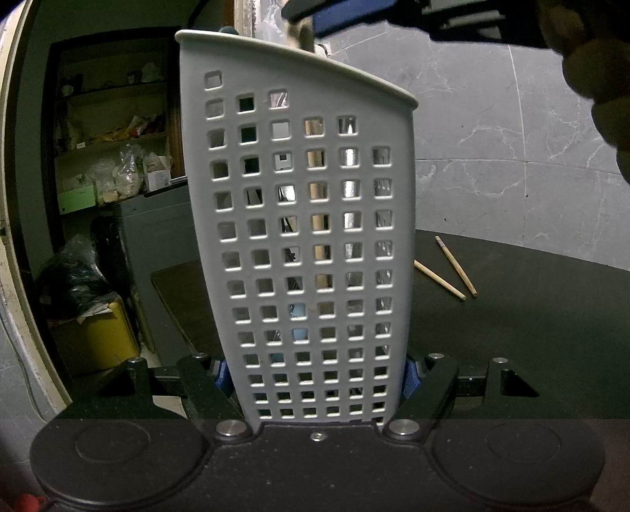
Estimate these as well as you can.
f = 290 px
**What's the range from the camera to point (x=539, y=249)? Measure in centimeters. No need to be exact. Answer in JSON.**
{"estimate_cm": 39}

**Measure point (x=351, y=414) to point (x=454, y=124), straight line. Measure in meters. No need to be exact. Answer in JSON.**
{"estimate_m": 0.52}

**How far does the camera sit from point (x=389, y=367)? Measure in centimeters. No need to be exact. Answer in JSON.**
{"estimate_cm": 10}

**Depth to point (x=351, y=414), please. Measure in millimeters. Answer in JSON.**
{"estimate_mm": 109}

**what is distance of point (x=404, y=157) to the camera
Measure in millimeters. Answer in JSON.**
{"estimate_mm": 79}

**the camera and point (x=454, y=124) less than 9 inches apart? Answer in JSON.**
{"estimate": false}

